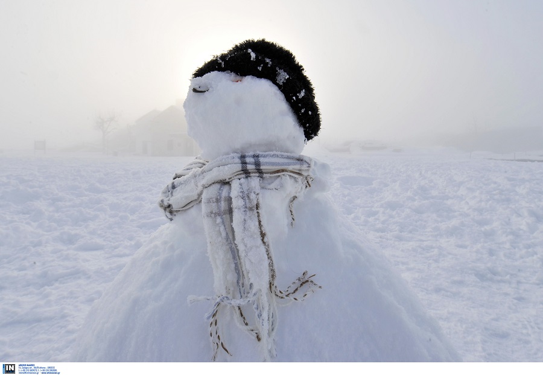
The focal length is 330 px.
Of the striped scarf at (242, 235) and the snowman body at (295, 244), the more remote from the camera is the snowman body.
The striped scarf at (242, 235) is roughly 27 cm across.
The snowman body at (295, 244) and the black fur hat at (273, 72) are 42 cm apart.
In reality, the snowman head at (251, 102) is 31 cm wide.
